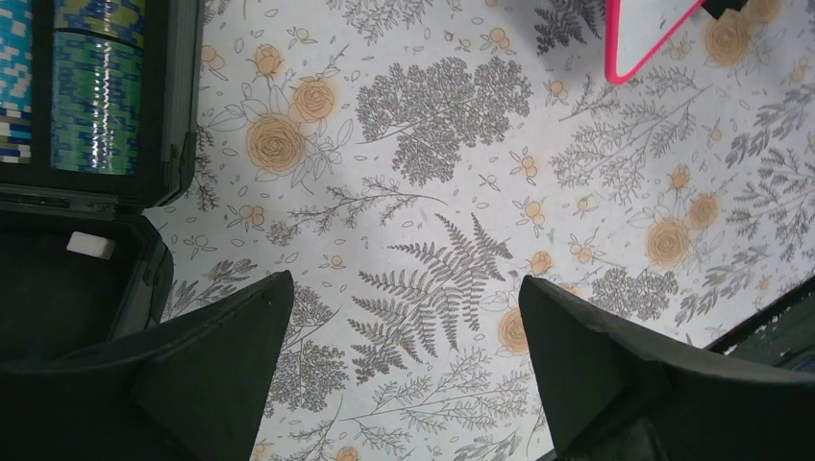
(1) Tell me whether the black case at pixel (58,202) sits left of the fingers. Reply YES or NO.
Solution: YES.
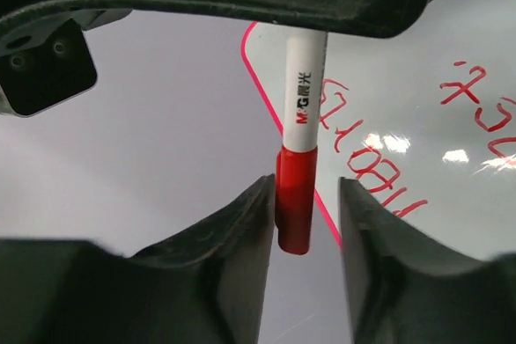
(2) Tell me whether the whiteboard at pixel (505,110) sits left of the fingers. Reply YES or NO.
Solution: NO.
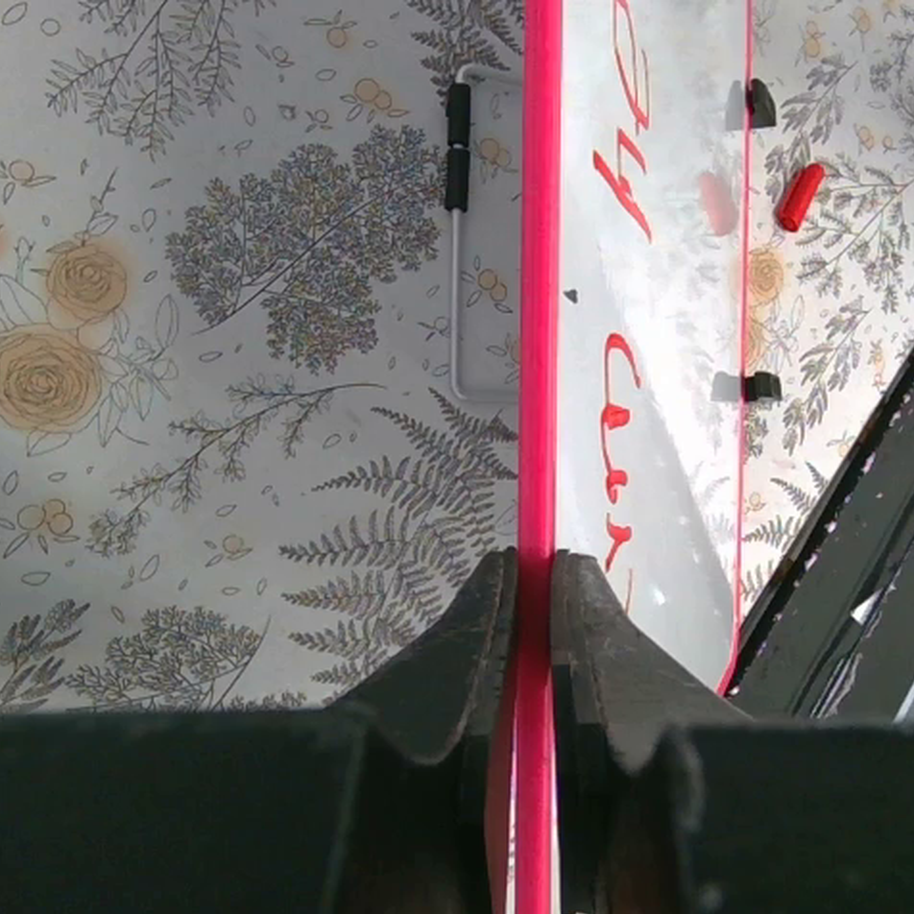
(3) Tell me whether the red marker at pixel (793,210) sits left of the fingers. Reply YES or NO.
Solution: NO.
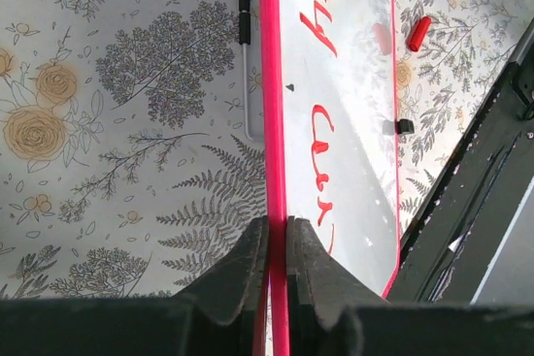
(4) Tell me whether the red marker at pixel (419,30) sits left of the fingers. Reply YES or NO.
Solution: NO.
